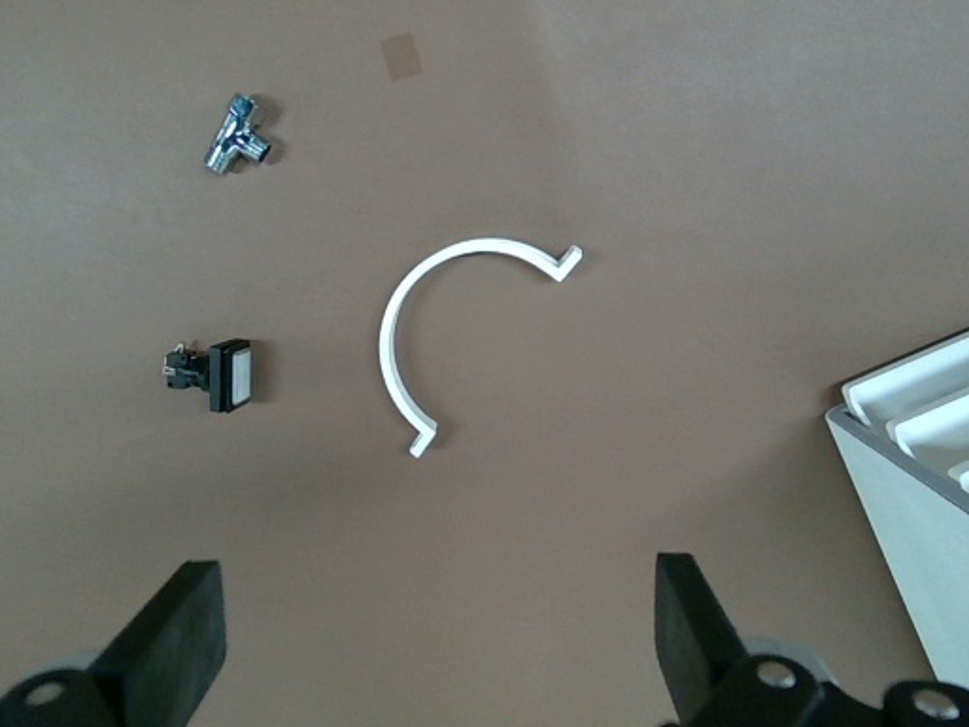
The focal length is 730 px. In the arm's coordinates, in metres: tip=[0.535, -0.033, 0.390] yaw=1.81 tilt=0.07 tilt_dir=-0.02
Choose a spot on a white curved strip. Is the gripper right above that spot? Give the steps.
White curved strip: pixel (390, 340)
Going straight down, the gripper lands at: (486, 294)
Offset right in the picture ≈ -0.071 m
Offset up in the picture ≈ -0.031 m
Picture right, in the arm's axes = (cos(yaw), sin(yaw)) = (cos(1.81), sin(1.81)) = (-0.237, 0.972)
Picture up, in the arm's axes = (-sin(yaw), cos(yaw)) = (-0.972, -0.237)
Move = offset right × picture right + offset up × picture up = -0.071 × (-0.237, 0.972) + (-0.031) × (-0.972, -0.237) = (0.047, -0.062) m
Target = tip + move = (0.535, -0.033) + (0.047, -0.062) = (0.582, -0.095) m
Distance to move = √(0.047² + (-0.062)²) = 0.078 m
Lined up (within 0.02 m)? 0.078 ≥ 0.02, so no
